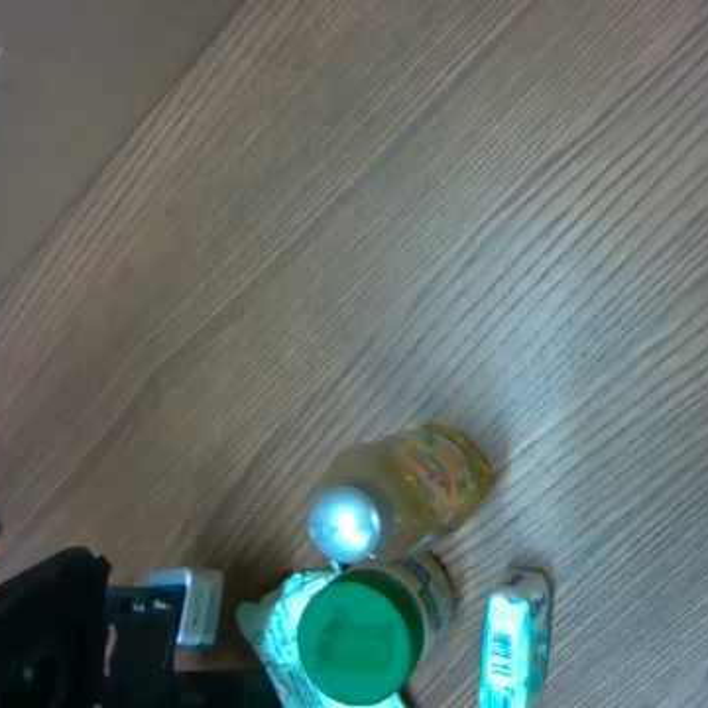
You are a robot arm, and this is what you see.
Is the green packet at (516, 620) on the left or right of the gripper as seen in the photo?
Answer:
The side of the gripper that the green packet at (516, 620) is on is the right.
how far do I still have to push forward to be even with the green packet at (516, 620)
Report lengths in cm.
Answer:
Along the gripper's pointing direction, the green packet at (516, 620) lies ahead of the fingertips by 18.1 cm.
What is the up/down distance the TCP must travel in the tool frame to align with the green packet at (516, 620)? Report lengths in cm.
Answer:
The gripper's vertical error to the green packet at (516, 620), expressed in its own frame, is 20.4 cm down.
